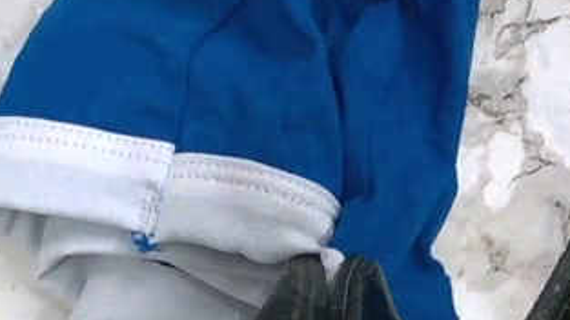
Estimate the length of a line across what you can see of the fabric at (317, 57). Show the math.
Real size ≈ 10.3 cm
Endpoints: (40, 18), (467, 79)
Size in pixels = sqrt((467 - 40)^2 + (79 - 18)^2) = 431 px
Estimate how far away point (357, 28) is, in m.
0.175
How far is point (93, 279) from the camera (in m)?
0.153
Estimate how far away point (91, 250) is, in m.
0.147
